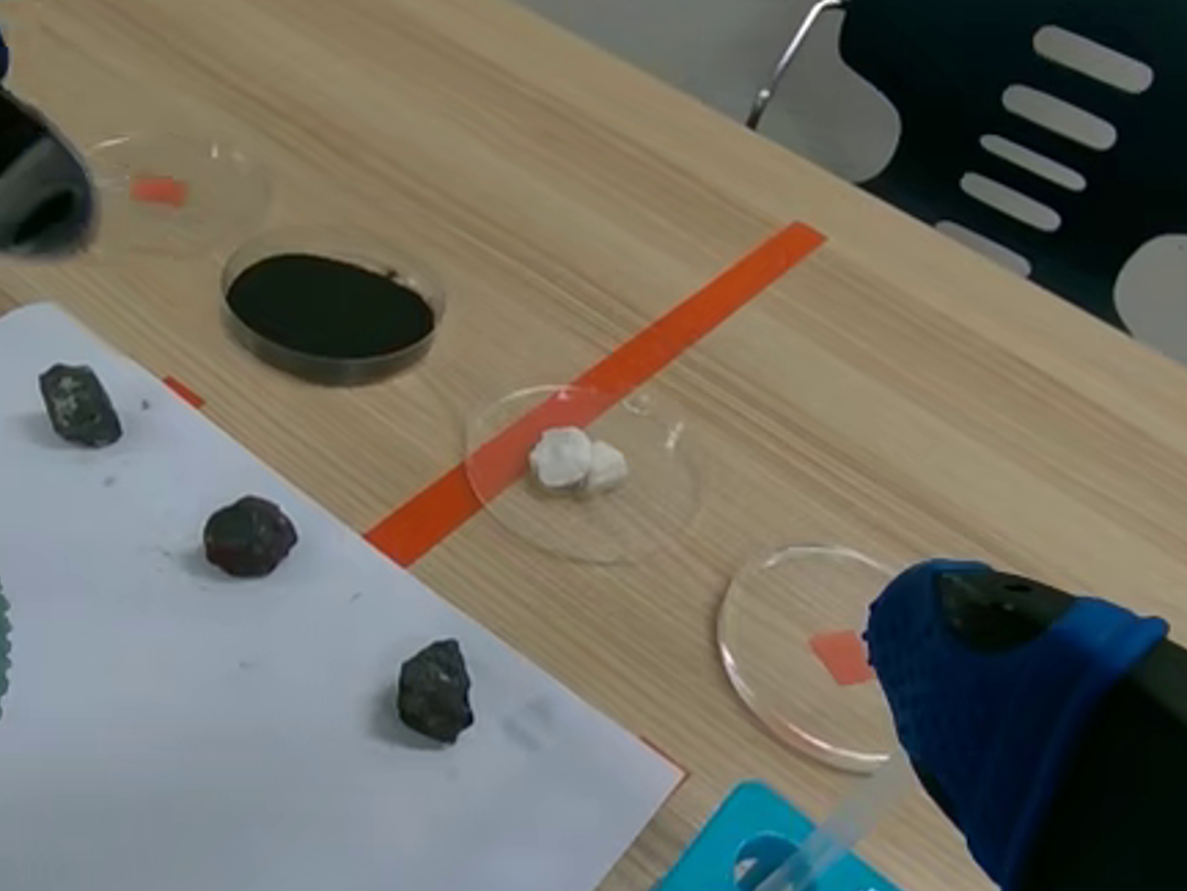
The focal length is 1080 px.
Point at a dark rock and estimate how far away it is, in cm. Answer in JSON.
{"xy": [435, 677], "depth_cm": 31.5}
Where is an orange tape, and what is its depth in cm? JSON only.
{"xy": [430, 518], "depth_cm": 37.9}
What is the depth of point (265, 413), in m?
0.395
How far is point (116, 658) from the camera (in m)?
0.318
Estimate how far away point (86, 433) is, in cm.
36.2
